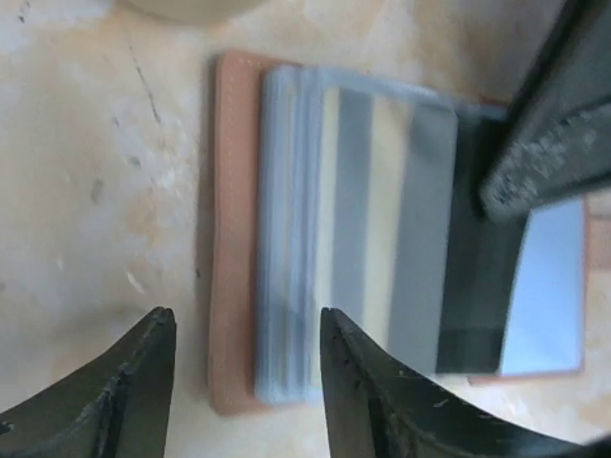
What's the front-to-back distance from point (277, 182) to point (532, 358), relative to the camera? -> 56mm farther.
Point (208, 431) is how far from the camera? -> Estimated at 162mm.
What distance separates point (158, 105) from the camera? -> Somewhere near 154mm.
Straight-line distance, point (277, 182) to point (532, 358)? -> Looks like 121mm.
How far into the scene is point (400, 162), counting from the camera? -> Approximately 174mm.
What's the camera depth reading for point (60, 84)? -> 142mm or so.
How far does point (191, 274) lie from the point of view of this shot? -> The camera is 159mm from point (191, 274).
